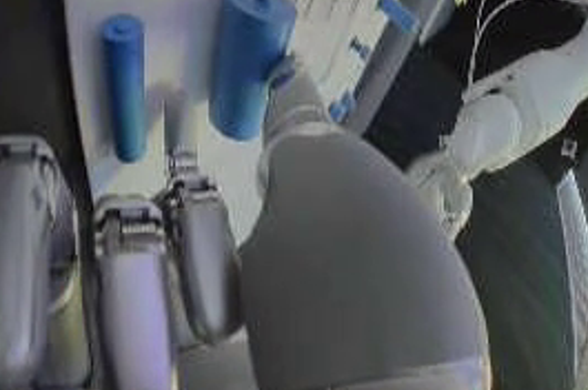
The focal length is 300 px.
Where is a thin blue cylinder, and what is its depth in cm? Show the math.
Pixel: (123, 85)
Endpoints: (120, 16), (128, 162)
Apparent size = sqrt((128 - 120)**2 + (162 - 16)**2) = 146 px
Actual size ~ 4.7 cm
Depth = focal length * actual size / apparent size = 300 * 4.7 / 146 = 9.7 cm
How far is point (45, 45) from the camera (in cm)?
8.1
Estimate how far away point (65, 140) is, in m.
0.108
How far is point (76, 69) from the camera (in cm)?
9.1
